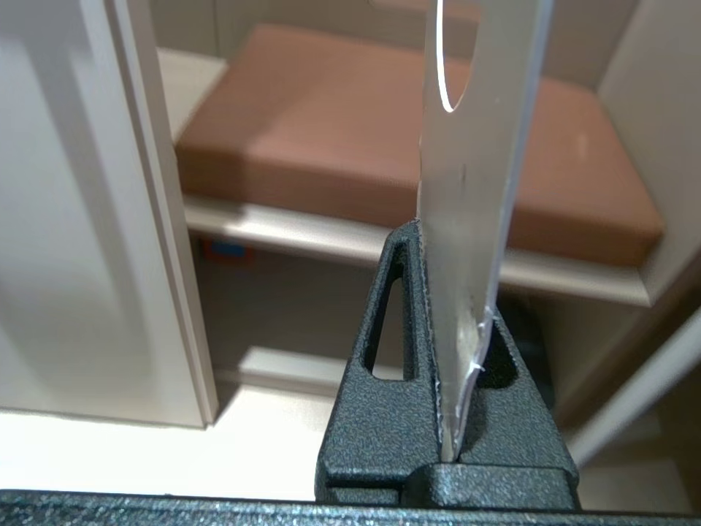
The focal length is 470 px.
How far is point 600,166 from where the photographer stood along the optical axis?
709 millimetres

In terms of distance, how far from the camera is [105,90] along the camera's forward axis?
419 millimetres

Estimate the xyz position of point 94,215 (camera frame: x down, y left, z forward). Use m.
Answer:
(-0.051, 0.276, 0.525)

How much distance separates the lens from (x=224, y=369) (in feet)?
2.989

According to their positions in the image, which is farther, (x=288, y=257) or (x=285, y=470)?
(x=288, y=257)

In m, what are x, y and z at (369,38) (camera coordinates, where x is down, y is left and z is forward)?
(-0.439, -0.038, 0.922)

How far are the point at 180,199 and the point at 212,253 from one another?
508mm

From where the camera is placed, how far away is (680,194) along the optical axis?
62.1cm

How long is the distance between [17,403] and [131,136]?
2.178ft

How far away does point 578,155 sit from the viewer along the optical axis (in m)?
0.724

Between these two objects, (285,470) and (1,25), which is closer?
(1,25)

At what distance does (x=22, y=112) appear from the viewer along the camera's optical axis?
1.447 feet

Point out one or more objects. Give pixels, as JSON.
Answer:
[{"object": "sign", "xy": [473, 169]}]

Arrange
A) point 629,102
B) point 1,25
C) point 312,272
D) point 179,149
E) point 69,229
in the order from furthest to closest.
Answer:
point 312,272 → point 629,102 → point 179,149 → point 69,229 → point 1,25

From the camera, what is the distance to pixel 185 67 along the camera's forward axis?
963 millimetres

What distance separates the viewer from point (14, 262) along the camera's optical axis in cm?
58.8

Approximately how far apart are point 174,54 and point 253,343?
24.22 inches

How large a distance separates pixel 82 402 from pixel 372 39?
0.848m
